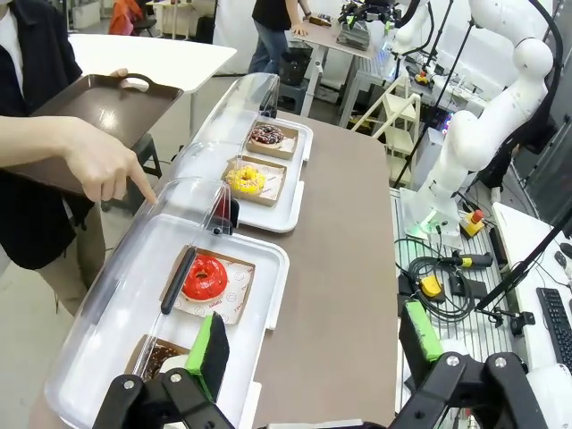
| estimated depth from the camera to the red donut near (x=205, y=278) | 574 mm. |
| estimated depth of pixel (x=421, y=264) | 918 mm. |
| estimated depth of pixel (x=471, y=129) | 761 mm. |
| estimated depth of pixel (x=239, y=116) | 688 mm. |
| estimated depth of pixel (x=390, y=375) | 532 mm. |
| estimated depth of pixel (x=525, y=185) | 2859 mm. |
